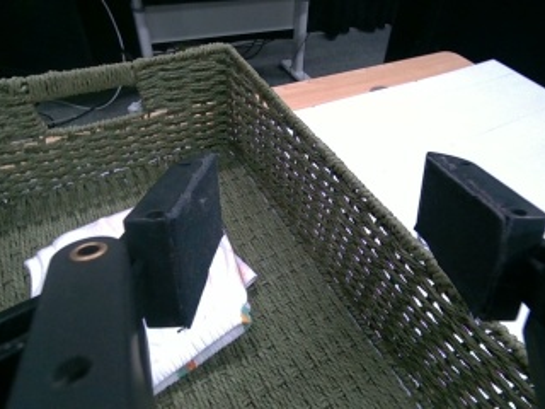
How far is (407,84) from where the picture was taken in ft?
1.88

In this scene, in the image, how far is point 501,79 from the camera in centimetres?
60.3

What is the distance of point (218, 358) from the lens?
266 mm

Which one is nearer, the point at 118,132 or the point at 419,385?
the point at 419,385

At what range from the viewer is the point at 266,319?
287 millimetres

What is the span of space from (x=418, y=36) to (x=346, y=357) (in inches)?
55.82

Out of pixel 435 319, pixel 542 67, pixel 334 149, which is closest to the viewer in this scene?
pixel 435 319

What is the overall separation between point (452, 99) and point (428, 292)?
44.6 cm

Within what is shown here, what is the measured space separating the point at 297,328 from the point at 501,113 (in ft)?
1.54

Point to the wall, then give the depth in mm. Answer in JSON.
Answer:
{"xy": [341, 230], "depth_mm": 265}

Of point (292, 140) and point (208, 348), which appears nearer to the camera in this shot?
point (208, 348)

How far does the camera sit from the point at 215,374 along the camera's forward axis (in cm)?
25.8

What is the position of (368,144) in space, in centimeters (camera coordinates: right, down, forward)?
(12.1, -7.6, 45.7)

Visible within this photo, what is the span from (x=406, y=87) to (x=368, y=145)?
0.584 ft

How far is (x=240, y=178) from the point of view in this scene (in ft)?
1.29

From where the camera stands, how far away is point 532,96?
0.57m

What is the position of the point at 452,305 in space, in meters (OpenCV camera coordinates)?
(0.095, 0.054, 0.188)

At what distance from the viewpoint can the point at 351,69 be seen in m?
2.09
